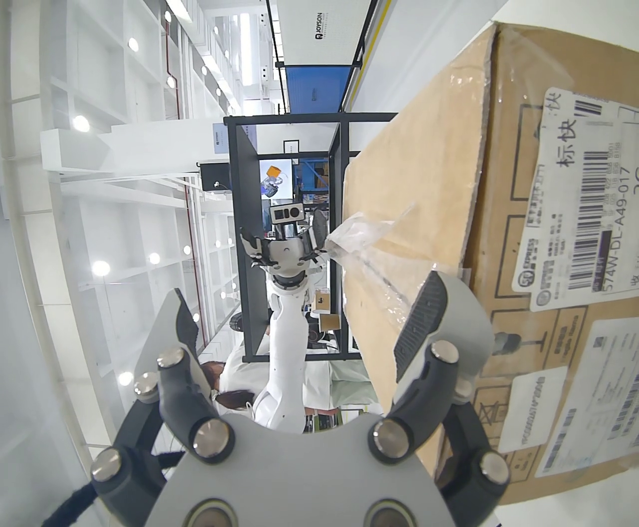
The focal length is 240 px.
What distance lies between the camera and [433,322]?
0.084 meters

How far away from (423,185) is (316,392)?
4.780 feet

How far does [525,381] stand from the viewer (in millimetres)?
108

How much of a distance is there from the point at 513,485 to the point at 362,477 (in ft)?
0.523

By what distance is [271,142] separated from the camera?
11.582ft

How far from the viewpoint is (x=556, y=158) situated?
82mm

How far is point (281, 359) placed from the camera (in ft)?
1.699

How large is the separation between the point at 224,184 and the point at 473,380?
12.337ft

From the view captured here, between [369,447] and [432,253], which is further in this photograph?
[432,253]

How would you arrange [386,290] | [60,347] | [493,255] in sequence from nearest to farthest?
[493,255] → [386,290] → [60,347]

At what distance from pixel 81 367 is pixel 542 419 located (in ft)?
14.652

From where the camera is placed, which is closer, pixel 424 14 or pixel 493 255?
pixel 493 255

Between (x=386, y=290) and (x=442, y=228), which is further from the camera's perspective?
(x=386, y=290)

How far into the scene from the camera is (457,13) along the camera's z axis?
117.6 centimetres

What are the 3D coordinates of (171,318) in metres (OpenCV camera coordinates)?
(-0.057, 0.024, 0.096)

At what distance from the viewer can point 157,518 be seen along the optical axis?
42 mm

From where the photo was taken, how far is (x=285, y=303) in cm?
49.6

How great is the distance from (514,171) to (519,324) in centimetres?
6.5

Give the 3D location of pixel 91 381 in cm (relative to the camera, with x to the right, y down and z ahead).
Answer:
(-293.8, 160.6, 302.5)

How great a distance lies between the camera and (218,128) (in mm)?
3211

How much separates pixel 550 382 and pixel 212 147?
381.7 centimetres

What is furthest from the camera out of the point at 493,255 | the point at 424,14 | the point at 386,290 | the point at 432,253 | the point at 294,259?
the point at 424,14

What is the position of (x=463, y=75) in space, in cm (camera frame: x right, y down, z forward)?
(6.3, -7.7, 9.4)
